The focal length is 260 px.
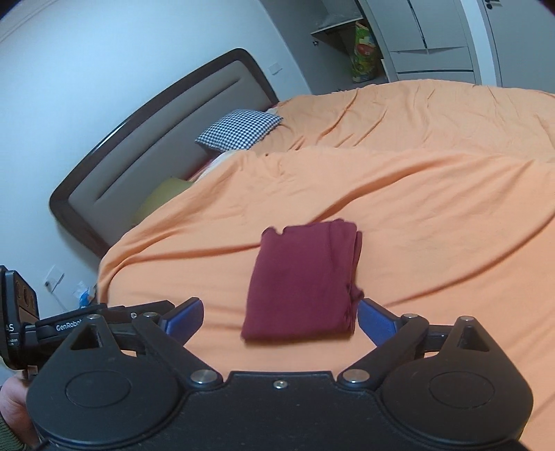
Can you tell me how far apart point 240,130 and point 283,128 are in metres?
0.265

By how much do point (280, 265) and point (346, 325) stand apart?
183mm

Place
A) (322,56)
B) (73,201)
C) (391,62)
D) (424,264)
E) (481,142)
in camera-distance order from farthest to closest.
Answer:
1. (322,56)
2. (391,62)
3. (73,201)
4. (481,142)
5. (424,264)

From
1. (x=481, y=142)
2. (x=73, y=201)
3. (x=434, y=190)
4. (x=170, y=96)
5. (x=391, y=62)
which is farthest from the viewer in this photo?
(x=391, y=62)

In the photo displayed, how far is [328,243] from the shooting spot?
0.503 meters

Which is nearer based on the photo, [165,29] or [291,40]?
[165,29]

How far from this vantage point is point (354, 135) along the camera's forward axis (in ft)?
3.472

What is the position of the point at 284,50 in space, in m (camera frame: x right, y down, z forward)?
(-0.014, -1.871, 2.112)

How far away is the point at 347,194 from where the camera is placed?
599 mm

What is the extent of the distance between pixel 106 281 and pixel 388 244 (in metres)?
0.742

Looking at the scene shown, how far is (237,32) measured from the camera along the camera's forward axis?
1725 mm

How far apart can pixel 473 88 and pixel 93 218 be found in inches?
87.54

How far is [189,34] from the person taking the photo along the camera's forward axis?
1.452 m

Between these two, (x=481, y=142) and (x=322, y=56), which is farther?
(x=322, y=56)

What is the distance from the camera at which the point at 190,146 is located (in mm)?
1549

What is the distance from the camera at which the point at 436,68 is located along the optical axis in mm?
1755

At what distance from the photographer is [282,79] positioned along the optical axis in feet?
7.237

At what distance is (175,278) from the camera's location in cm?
59.2

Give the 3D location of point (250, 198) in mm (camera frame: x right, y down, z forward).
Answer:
(-107, -122, 797)

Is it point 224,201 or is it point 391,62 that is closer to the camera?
point 224,201

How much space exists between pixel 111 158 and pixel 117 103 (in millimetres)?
400

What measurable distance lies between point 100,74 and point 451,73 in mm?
2848

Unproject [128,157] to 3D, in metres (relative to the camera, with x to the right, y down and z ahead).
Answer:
(-0.952, -0.487, 1.316)
